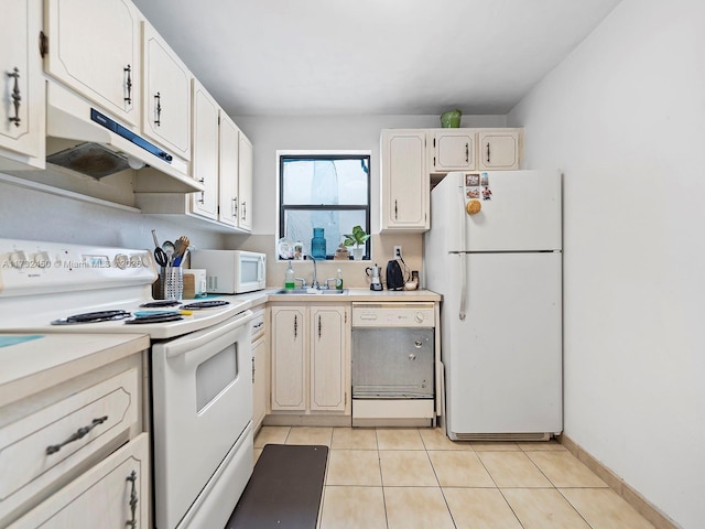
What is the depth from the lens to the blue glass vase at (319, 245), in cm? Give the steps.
Edge pixels: (318, 227), (318, 259)
True size across the view: about 30.3 cm
Size in the image = 259 - 227 = 32 px
Focal length: about 330 px
Distance = focal length * true size / size in the image = 330 * 30.3 / 32 = 312.5 cm
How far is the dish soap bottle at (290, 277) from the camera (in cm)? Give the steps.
Edge pixels: (289, 260), (289, 290)
True size across the view: about 26.6 cm
Size in the image = 290 - 260 = 30 px
Distance = focal length * true size / size in the image = 330 * 26.6 / 30 = 292.6 cm
